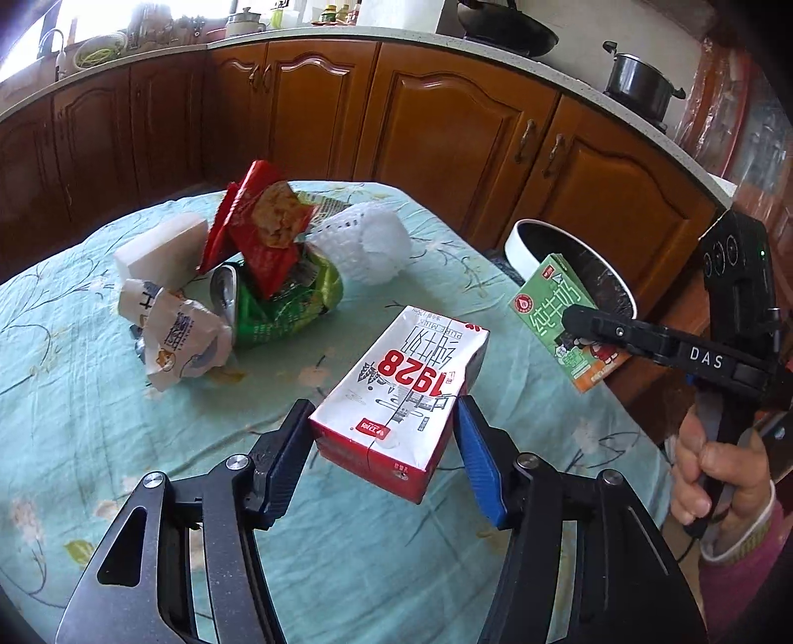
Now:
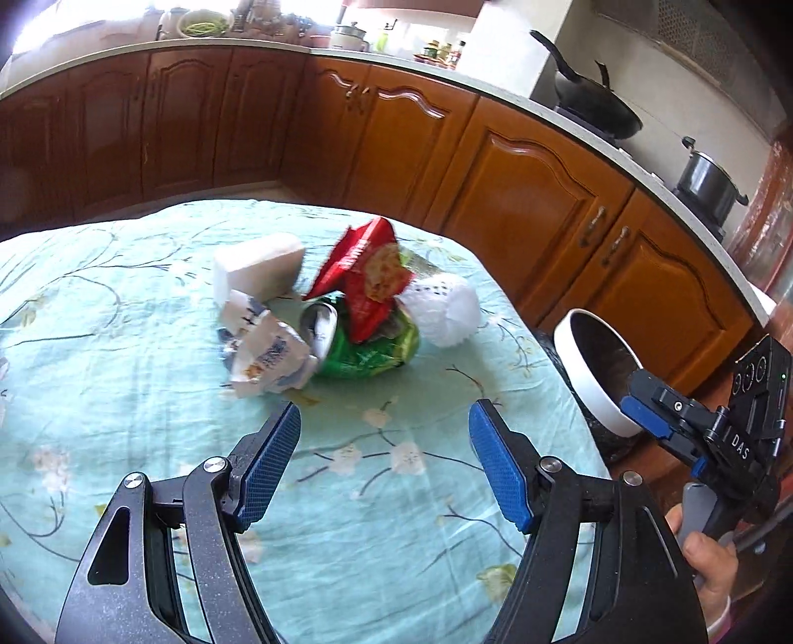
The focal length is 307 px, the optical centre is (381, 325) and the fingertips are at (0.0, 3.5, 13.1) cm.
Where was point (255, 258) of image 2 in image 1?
[154, 244]
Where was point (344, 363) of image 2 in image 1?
[256, 324]
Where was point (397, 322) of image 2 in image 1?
[311, 266]
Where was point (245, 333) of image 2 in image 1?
[145, 319]
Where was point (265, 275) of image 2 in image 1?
[170, 259]
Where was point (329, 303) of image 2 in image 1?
[232, 265]
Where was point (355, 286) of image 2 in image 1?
[247, 238]
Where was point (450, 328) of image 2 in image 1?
[376, 260]
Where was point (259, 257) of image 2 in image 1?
[157, 242]
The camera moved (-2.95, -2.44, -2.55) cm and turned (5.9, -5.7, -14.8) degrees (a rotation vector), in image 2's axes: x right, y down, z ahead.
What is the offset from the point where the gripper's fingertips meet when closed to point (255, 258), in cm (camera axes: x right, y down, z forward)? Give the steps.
In image 1: (154, 244)
Lens distortion: too large to triangulate
Estimated depth ~ 20.8 cm
Right of the camera ~ -9.2 cm
Down from the camera ~ -4.9 cm
Offset = (right, down, depth) - fingertips = (-9.2, -4.9, 20.8) - (0.0, 3.5, 13.1) = (-9.2, -8.4, 7.7) cm
Between the fingers? no
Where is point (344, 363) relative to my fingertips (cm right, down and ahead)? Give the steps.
In image 1: (256, 324)
Lens distortion: too large to triangulate
Estimated depth ~ 19.2 cm
Right of the camera = (x - centre x) * depth / focal length = (344 - 381) * 19.2 / 307 = -2.3 cm
Down from the camera = (y - centre y) * depth / focal length = (363 - 325) * 19.2 / 307 = 2.4 cm
Offset = (right, down, depth) - fingertips = (-2.3, 2.4, 19.2) - (0.0, 3.5, 13.1) = (-2.3, -1.1, 6.1) cm
Between the fingers? no
